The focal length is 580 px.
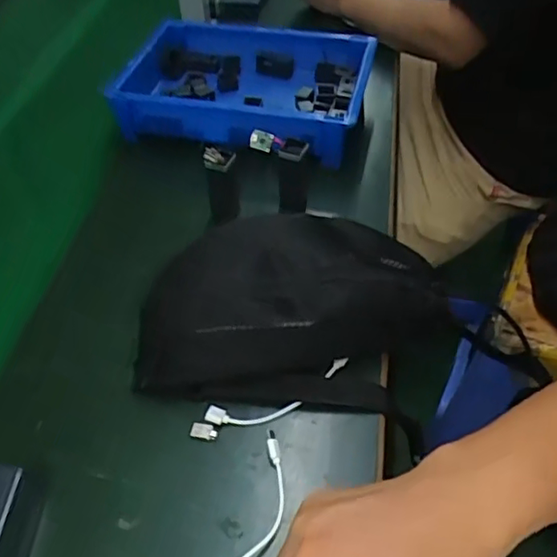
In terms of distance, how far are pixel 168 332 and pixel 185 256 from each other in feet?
0.214

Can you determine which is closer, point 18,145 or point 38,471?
point 38,471

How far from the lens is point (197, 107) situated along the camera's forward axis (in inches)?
26.56

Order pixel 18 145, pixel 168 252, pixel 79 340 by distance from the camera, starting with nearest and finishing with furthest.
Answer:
pixel 79 340
pixel 168 252
pixel 18 145

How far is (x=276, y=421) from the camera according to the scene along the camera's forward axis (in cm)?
47.5

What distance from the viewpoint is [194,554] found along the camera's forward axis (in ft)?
1.347

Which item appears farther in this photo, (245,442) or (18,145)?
(18,145)

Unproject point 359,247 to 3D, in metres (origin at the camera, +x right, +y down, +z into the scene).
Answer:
(0.073, -0.028, 0.519)

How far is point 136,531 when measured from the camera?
1.379ft

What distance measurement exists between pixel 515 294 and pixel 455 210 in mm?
177

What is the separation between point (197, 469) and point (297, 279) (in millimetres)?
169

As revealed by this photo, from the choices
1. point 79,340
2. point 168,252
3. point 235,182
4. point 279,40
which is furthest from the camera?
point 279,40

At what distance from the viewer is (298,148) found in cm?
59.9

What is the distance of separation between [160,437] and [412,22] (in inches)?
27.02

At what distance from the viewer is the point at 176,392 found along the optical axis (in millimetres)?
487

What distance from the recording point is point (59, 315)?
0.537 metres

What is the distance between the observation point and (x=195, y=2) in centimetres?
89.5

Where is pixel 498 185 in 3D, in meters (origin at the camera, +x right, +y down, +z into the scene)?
(0.366, -0.155, 0.969)

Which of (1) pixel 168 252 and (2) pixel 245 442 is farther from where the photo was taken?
(1) pixel 168 252

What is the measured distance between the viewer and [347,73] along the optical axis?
2.568 ft

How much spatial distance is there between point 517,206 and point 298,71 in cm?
46.3

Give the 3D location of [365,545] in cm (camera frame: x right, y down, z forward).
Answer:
(4.2, 12.8, 27.9)

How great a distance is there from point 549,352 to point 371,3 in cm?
57.4
